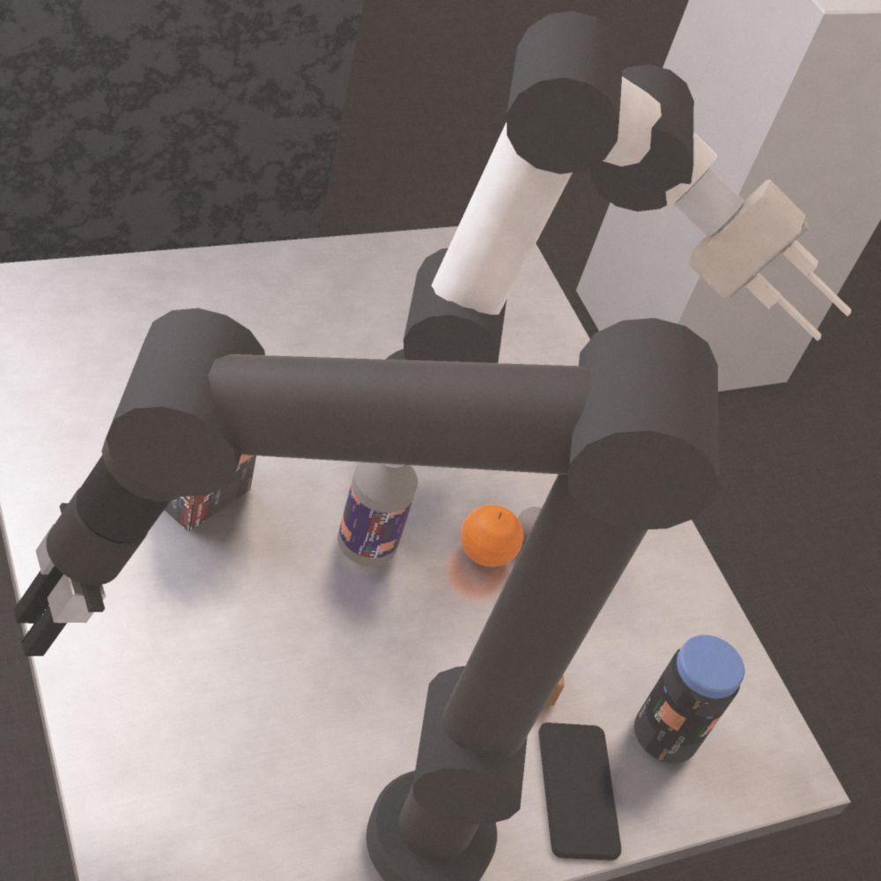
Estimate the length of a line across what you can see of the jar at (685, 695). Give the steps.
Actual span ≈ 6.9 cm
Opposite edges: (659, 678), (719, 718)
Span in pixels = √((719 - 659)² + (718 - 678)²) = 72 px
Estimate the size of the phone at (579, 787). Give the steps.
Actual span ≈ 14.0 cm
Opposite edges: (572, 725), (587, 858)
Span in pixels = √((587 - 572)² + (858 - 725)²) = 134 px
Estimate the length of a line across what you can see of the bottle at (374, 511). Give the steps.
Actual span ≈ 6.5 cm
Opposite edges: (346, 503), (405, 520)
Span in pixels = √((405 - 346)² + (520 - 503)²) = 61 px
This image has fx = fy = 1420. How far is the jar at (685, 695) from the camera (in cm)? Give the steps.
Depth = focal length · actual span / span in pixels = 1420 · 6.9 / 72 = 136.1 cm
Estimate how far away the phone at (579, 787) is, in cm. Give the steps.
Depth = focal length · actual span / span in pixels = 1420 · 14.0 / 134 = 148.4 cm
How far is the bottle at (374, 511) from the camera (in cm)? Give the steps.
Depth = focal length · actual span / span in pixels = 1420 · 6.5 / 61 = 151.3 cm
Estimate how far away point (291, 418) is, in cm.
94.2
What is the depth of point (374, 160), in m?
3.393
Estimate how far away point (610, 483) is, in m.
0.866
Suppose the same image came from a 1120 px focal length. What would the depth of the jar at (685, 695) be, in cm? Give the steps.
Depth = focal length · actual span / span in pixels = 1120 · 6.9 / 72 = 107.3 cm
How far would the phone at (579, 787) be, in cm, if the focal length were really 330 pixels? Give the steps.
Depth = focal length · actual span / span in pixels = 330 · 14.0 / 134 = 34.5 cm
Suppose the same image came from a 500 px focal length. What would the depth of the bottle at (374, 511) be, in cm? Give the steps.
Depth = focal length · actual span / span in pixels = 500 · 6.5 / 61 = 53.3 cm
